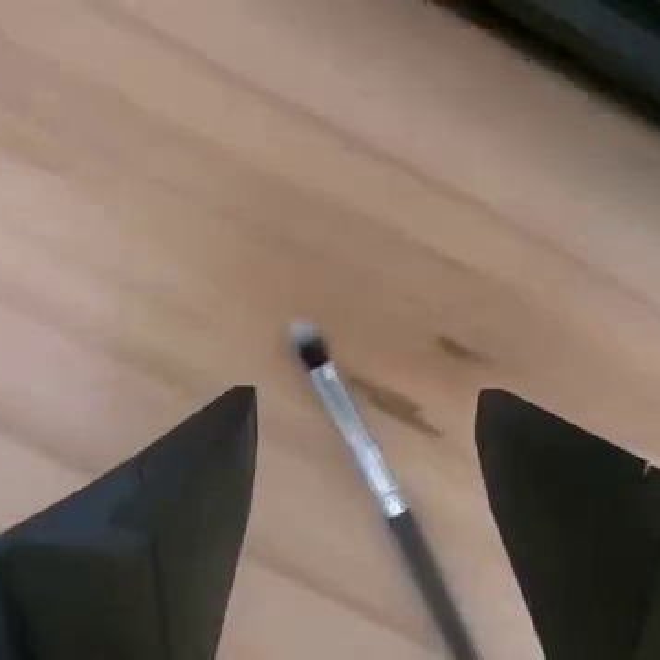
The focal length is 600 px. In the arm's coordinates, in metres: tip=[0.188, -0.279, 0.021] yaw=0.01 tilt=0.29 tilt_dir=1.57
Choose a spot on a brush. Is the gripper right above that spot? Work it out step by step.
Brush: pixel (358, 440)
Spot straight below the gripper: (363, 401)
Error right in the picture ~ -0.001 m
Error up in the picture ~ -0.010 m
Picture right, in the arm's axes = (cos(yaw), sin(yaw)) = (cos(0.01), sin(0.01)) = (1.000, 0.010)
Picture up, in the arm's axes = (-sin(yaw), cos(yaw)) = (-0.010, 1.000)
Move = error right * picture right + error up * picture up = -0.001 * (1.000, 0.010) + (-0.010) * (-0.010, 1.000) = (-0.001, -0.010) m
Goal = tip + move = (0.188, -0.279) + (-0.001, -0.010) = (0.187, -0.289) m
Distance to move = sqrt((-0.001)**2 + (-0.010)**2) = 0.010 m
Lined up (within 0.02 m)? 0.010 < 0.02, so yes
